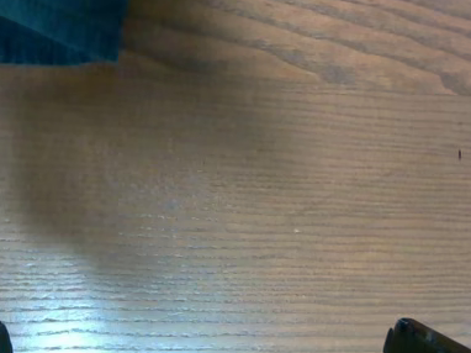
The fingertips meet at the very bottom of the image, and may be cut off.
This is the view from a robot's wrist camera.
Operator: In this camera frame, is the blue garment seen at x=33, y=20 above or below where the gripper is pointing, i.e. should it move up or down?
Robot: up
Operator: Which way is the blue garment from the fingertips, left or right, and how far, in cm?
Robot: left 6.9
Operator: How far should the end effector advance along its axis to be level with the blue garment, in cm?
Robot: 11.2
